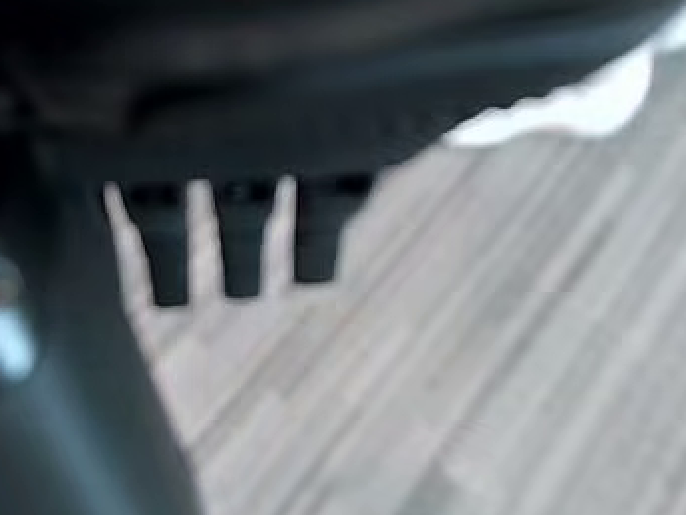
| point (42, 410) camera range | 58 millimeters |
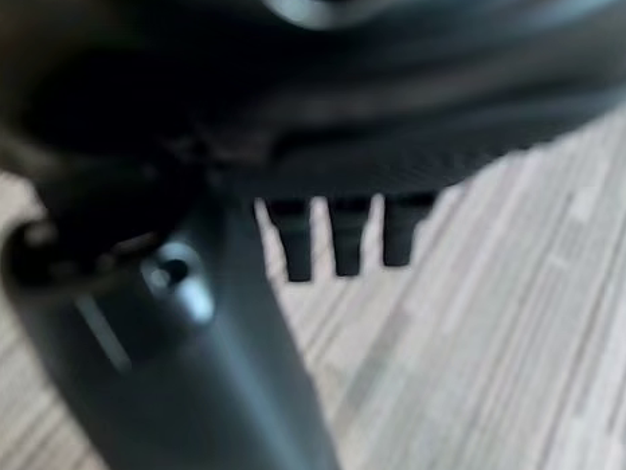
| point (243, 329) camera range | 63 millimeters |
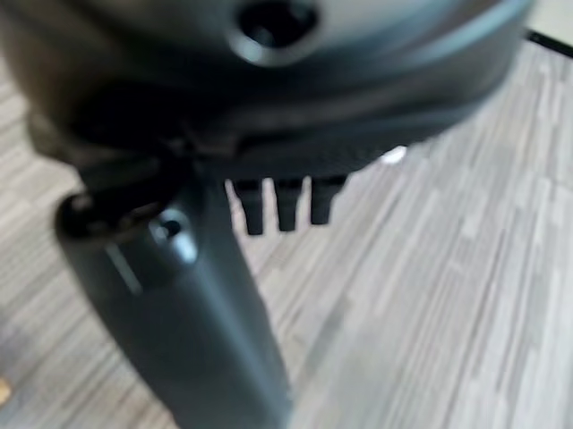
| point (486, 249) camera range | 575 millimeters |
